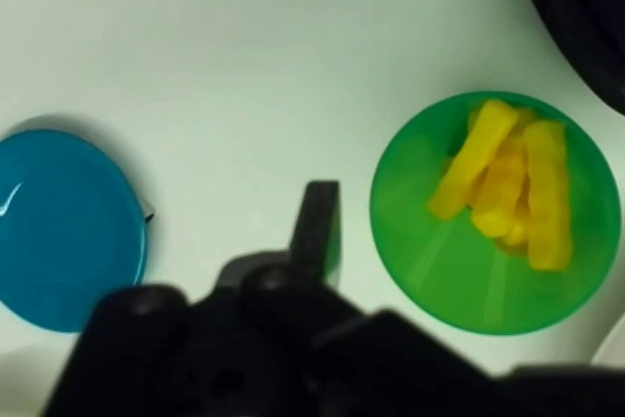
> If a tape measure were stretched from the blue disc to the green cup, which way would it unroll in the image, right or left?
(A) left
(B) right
B
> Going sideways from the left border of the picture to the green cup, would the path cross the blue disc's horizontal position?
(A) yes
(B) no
A
